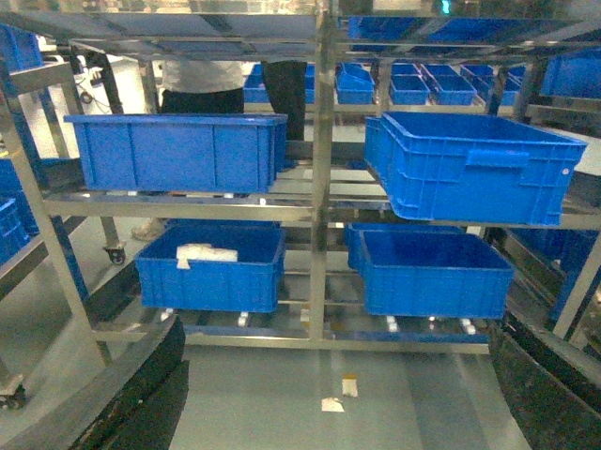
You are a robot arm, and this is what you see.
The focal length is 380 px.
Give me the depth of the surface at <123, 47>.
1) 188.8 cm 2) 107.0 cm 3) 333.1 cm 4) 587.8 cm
2) 107.0 cm
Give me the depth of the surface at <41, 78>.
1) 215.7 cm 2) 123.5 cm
2) 123.5 cm
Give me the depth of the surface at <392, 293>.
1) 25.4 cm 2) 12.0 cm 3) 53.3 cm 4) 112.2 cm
4) 112.2 cm
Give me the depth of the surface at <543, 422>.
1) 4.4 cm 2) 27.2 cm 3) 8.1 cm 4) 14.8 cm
3) 8.1 cm
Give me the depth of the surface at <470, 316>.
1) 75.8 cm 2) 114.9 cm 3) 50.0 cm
2) 114.9 cm
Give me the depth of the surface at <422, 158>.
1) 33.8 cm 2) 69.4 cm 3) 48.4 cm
2) 69.4 cm
